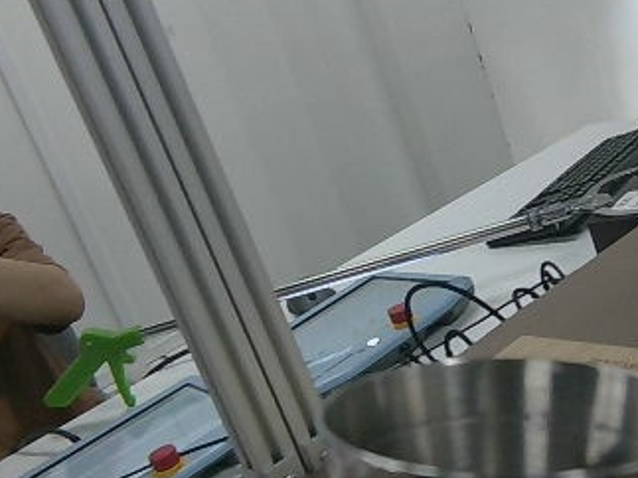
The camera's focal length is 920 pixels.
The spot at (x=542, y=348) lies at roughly sixty-five centimetres from the camera.
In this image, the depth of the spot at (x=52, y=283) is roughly one hundred forty centimetres.
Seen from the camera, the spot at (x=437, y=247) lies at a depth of one hundred twenty-five centimetres.
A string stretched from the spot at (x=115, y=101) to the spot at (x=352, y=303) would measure sixty-nine centimetres.
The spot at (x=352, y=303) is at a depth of one hundred twenty-two centimetres.
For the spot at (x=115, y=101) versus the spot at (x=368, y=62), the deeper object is the spot at (x=368, y=62).
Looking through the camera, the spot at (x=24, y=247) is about one hundred fifty-three centimetres away.
